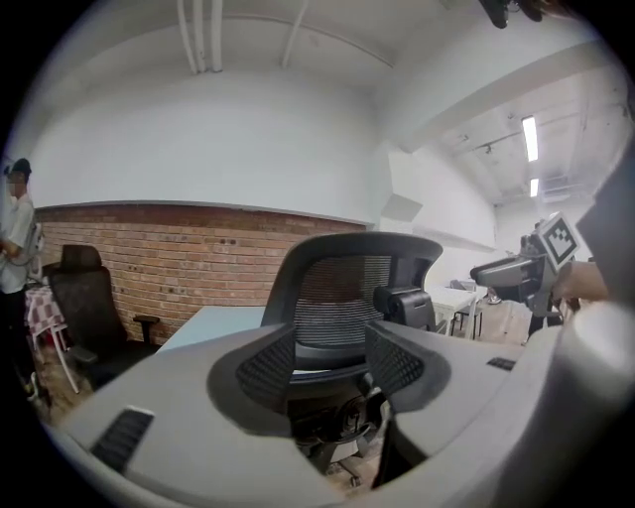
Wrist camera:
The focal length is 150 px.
Depth to the surface at (443, 301), please.
Answer:
37.0 inches.
Depth to the surface at (219, 180), please.
Answer:
31.0 inches.
Depth to the surface at (456, 296), please.
Answer:
41.4 inches.
Depth to the surface at (396, 189), please.
Answer:
41.0 inches.
Depth to the surface at (450, 300), please.
Answer:
37.1 inches.
Depth to the surface at (249, 278), please.
Answer:
36.3 inches.
How far away from the viewer does the surface at (337, 218) sit?
Answer:
43.5 inches.
